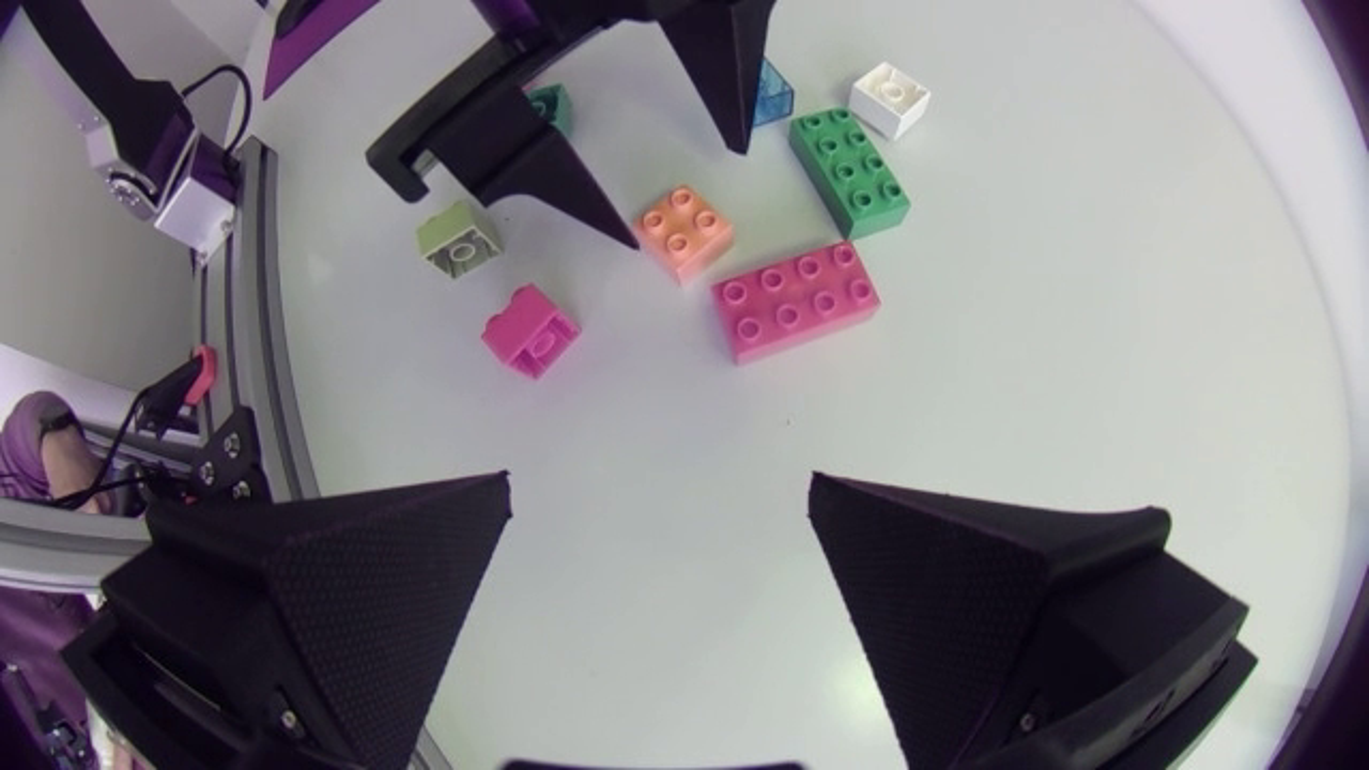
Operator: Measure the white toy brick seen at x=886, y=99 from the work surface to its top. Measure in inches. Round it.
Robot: 1
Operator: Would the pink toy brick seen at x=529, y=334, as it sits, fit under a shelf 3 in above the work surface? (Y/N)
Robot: Y
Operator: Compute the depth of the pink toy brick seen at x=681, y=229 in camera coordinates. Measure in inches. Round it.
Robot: 8
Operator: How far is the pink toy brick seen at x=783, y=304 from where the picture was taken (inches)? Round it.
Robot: 7
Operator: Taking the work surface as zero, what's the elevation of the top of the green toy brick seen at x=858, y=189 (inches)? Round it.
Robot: 1
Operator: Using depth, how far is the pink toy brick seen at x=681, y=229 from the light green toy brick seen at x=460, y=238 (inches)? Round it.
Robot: 4
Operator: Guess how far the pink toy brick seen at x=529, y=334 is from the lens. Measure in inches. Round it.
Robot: 7
